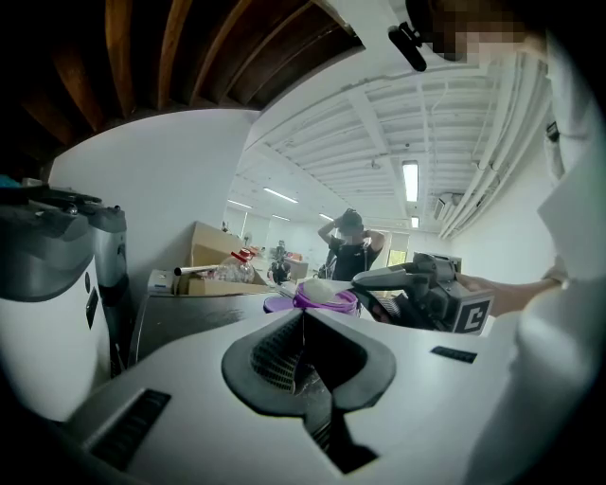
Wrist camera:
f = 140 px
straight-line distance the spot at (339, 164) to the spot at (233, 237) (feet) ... 7.1
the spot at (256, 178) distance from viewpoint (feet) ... 12.0
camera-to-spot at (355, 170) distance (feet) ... 8.1
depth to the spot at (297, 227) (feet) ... 15.1
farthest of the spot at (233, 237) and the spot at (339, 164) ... spot at (339, 164)
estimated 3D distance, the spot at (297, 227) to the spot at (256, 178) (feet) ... 6.4
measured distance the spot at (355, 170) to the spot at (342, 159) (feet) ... 1.3
